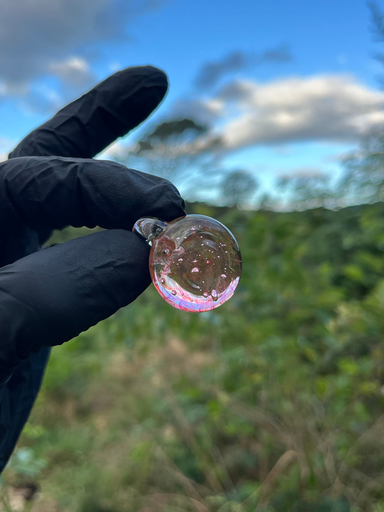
> Along the viewing direction, how far away is the pink glass pendant at column 191, row 261, in millimeters?
The pink glass pendant at column 191, row 261 sits about 121 mm away.
> How wide is the pink glass pendant at column 191, row 261 where the fingers would close on it, in millimeters?
21 mm wide.
